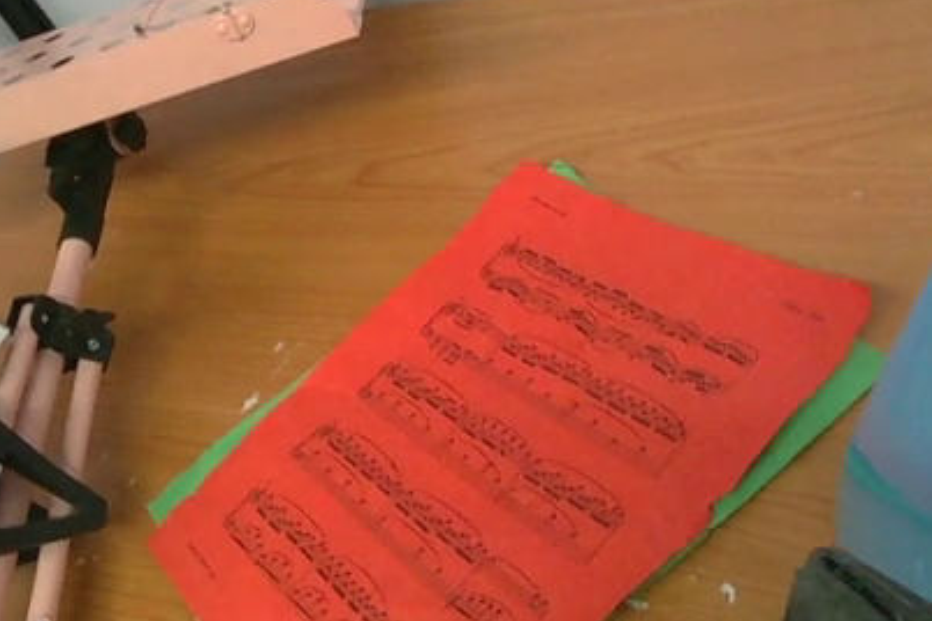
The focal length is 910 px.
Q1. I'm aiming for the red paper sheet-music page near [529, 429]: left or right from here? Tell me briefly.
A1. Confirmed: right.

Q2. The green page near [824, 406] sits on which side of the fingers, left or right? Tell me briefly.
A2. Right!

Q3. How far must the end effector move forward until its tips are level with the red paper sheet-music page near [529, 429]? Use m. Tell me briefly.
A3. 0.262 m in the pointing direction.

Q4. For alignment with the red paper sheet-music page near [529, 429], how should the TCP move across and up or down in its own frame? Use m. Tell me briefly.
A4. You'd move 0.076 m to the right and 0.185 m down.

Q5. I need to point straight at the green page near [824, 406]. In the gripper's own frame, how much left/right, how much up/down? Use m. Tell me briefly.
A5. Move 0.186 m to the right and 0.146 m down.

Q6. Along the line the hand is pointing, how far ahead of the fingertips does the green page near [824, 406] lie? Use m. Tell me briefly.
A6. 0.228 m ahead.

